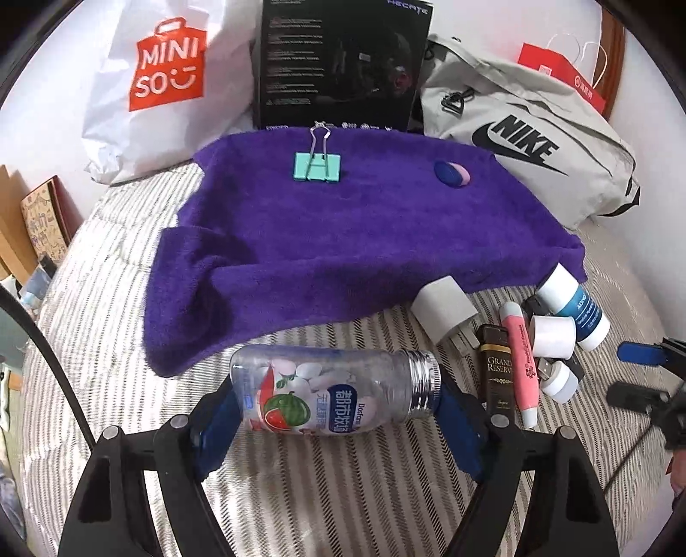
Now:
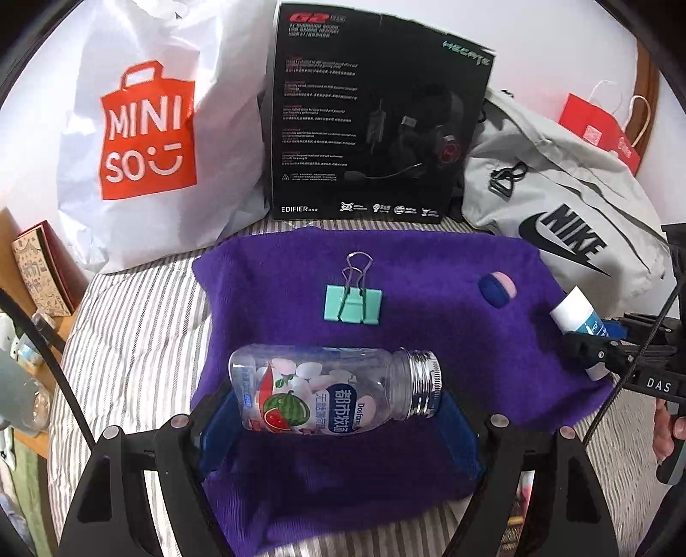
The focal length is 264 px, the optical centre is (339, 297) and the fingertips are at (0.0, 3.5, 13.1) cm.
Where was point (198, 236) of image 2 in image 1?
[199, 141]
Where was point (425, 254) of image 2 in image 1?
[383, 148]
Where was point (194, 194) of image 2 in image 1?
[200, 106]
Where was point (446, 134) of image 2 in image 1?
[396, 65]
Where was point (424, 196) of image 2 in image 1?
[385, 116]
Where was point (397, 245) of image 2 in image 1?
[357, 138]
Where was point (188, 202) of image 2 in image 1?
[195, 111]
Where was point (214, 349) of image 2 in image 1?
[204, 197]
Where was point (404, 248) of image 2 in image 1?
[364, 141]
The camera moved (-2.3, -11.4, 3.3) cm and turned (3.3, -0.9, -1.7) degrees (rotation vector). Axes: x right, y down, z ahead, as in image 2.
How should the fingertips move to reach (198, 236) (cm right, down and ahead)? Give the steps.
Same point in image 1: (199, 141)
Lens distortion: too large to triangulate
Estimated depth ≈ 21.4 cm
Right of the camera ≈ -13.0 cm
Down from the camera ≈ -5.6 cm
Offset = (right, down, depth) − fingertips = (-13.0, -5.6, 21.4) − (0.0, 3.5, 13.1) = (-13.0, -9.1, 8.3) cm
Between the fingers? no
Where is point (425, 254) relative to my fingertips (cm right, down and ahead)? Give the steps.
Same point in image 1: (383, 148)
Lens distortion: too large to triangulate
Estimated depth ≈ 24.1 cm
Right of the camera ≈ 8.2 cm
Down from the camera ≈ -4.1 cm
Offset = (right, down, depth) − fingertips = (8.2, -4.1, 24.1) − (0.0, 3.5, 13.1) = (8.2, -7.6, 11.0) cm
Between the fingers? no
